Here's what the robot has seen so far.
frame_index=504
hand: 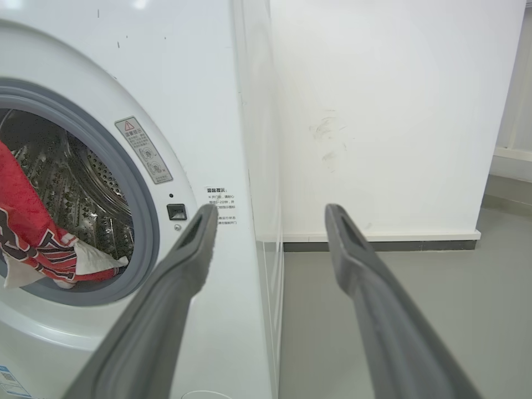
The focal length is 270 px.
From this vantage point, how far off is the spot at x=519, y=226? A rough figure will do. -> 1061 mm
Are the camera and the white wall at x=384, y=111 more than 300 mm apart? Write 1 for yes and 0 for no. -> 1
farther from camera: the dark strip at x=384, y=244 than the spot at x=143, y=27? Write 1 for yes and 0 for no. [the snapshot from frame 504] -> 1
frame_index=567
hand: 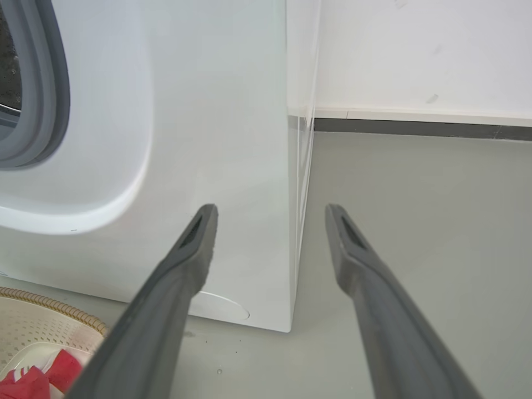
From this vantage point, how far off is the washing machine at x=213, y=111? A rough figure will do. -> 156 mm
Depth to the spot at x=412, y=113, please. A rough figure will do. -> 732 mm
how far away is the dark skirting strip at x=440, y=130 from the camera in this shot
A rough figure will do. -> 747 mm
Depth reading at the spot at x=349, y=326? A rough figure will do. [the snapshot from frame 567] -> 440 mm
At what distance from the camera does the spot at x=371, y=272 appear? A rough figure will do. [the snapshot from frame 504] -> 80 mm
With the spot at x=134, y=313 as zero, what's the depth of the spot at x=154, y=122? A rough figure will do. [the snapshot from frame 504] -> 220 mm
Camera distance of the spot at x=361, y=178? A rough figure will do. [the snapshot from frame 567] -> 679 mm
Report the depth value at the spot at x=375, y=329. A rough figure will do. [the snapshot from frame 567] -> 69 mm
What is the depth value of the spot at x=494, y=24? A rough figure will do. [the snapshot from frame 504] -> 685 mm
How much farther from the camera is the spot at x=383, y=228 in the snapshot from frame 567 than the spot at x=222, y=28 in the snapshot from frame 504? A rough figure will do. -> 324 mm
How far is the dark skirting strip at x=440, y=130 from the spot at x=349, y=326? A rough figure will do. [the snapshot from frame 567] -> 613 mm
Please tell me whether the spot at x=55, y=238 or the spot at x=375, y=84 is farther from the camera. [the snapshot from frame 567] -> the spot at x=375, y=84
